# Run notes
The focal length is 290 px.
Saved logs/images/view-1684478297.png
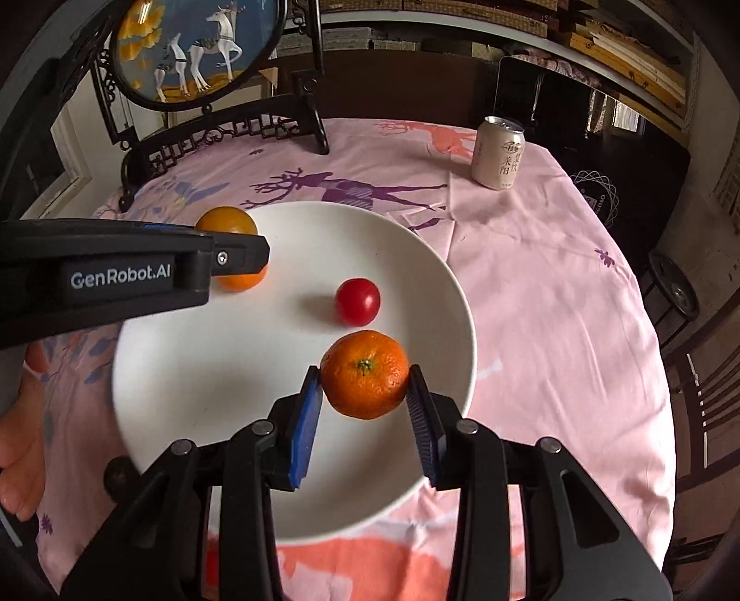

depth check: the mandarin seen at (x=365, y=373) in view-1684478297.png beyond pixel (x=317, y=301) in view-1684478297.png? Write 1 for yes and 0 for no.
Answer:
0
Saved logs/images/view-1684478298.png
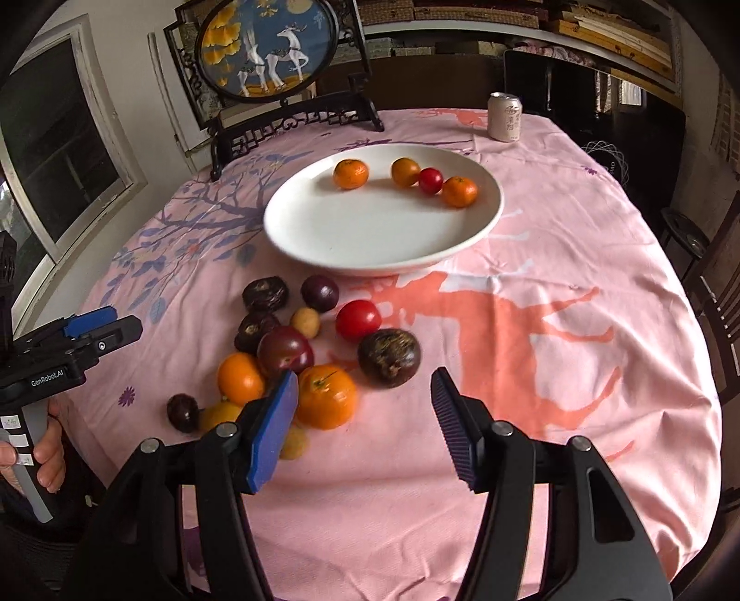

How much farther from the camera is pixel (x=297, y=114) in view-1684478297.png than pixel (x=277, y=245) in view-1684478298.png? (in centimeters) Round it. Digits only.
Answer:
15
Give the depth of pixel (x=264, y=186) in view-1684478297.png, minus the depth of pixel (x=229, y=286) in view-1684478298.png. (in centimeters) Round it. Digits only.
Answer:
5
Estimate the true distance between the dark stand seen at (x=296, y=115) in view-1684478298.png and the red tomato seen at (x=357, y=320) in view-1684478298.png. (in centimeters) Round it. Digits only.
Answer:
56
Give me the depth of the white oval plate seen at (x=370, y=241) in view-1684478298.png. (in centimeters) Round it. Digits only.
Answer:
27
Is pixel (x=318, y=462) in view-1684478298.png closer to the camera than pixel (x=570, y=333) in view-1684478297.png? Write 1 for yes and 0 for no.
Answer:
1
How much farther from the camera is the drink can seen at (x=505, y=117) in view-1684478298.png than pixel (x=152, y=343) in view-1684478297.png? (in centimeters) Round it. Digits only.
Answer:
20
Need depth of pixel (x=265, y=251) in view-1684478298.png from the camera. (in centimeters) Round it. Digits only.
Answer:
30
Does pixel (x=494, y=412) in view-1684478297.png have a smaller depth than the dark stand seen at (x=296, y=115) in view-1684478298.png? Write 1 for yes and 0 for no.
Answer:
1
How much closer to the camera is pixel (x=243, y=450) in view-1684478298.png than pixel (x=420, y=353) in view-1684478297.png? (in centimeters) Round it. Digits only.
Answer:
11
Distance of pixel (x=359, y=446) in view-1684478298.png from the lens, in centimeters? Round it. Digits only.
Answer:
16
